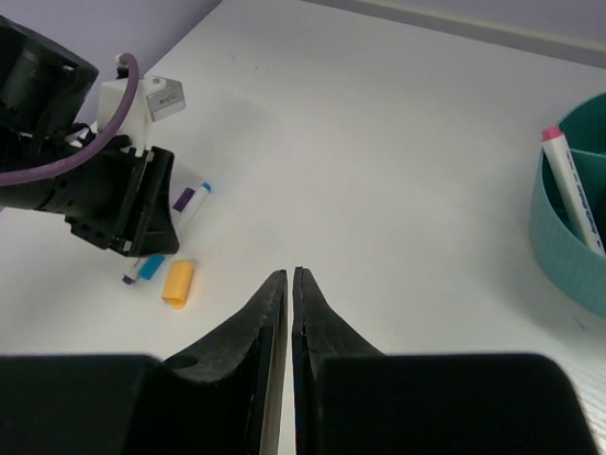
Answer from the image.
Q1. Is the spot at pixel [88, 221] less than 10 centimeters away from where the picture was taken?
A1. No

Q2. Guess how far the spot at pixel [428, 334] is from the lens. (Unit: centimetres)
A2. 33.2 centimeters

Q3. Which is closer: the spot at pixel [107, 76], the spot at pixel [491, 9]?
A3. The spot at pixel [491, 9]

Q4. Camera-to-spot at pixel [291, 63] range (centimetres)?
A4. 56.3 centimeters

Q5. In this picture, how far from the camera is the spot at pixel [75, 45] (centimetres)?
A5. 58.3 centimeters

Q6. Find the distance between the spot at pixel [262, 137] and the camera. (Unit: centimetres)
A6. 50.5 centimeters

